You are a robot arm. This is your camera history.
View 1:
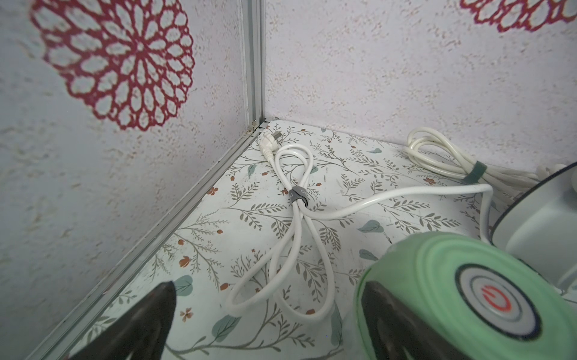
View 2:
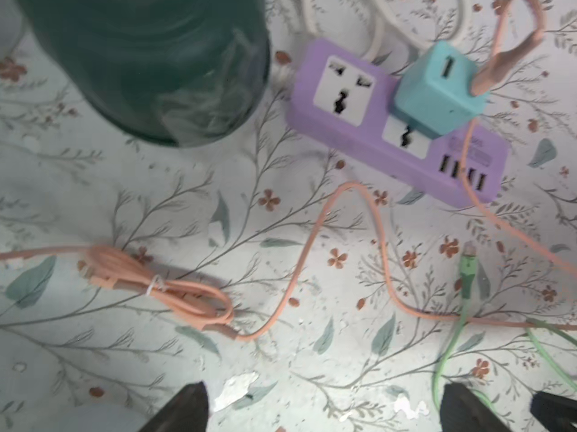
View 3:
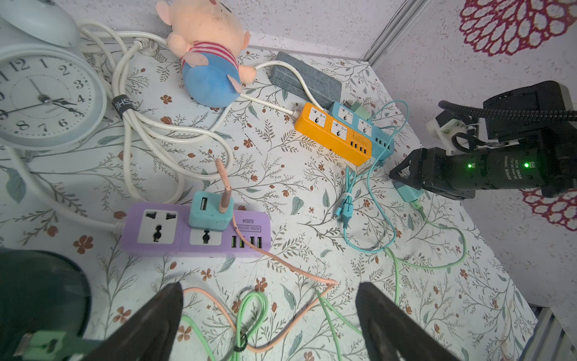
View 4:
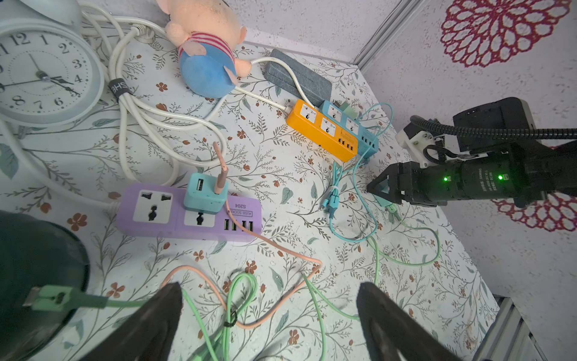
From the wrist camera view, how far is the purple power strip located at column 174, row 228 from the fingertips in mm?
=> Roughly 159 millimeters.
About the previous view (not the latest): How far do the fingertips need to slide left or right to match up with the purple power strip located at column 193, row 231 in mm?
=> I'd say 87 millimeters left.
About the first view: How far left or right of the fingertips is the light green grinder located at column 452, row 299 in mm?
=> My estimate is 71 millimeters right.
